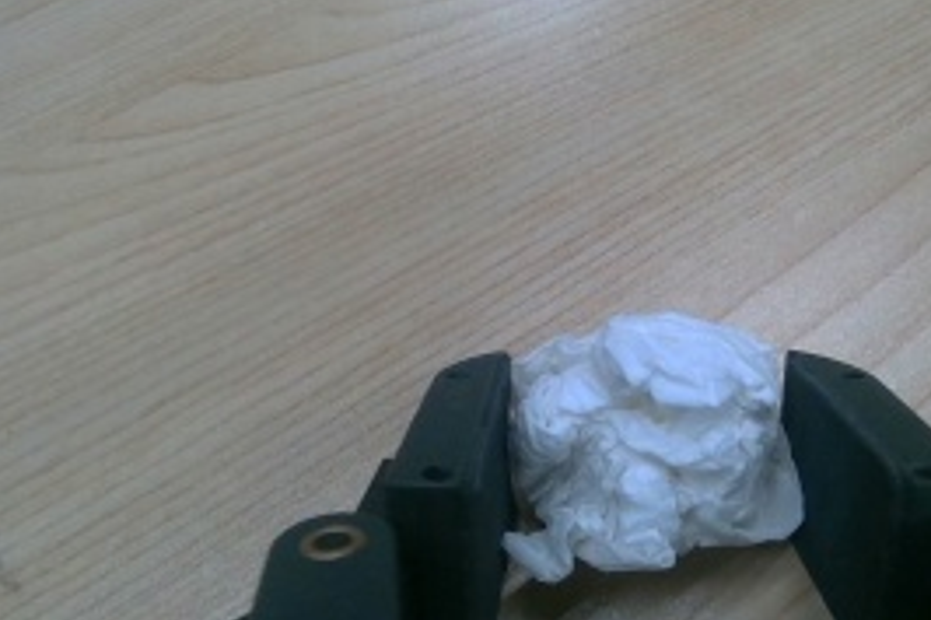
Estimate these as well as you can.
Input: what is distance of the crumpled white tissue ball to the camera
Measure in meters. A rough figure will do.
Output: Around 0.08 metres.
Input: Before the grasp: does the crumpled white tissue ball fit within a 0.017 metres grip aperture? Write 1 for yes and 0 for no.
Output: 0
